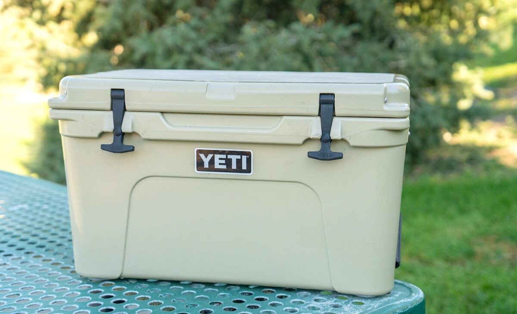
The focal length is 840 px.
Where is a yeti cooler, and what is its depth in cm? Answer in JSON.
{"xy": [235, 175], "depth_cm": 151.6}
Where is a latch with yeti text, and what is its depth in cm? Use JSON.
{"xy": [325, 129], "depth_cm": 145.8}
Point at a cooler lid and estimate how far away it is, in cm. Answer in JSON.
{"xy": [240, 93], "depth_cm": 147.4}
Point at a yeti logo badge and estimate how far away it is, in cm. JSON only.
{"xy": [223, 161], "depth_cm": 151.3}
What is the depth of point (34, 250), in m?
1.760
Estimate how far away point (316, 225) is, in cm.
151.1
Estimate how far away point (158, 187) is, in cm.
155.0
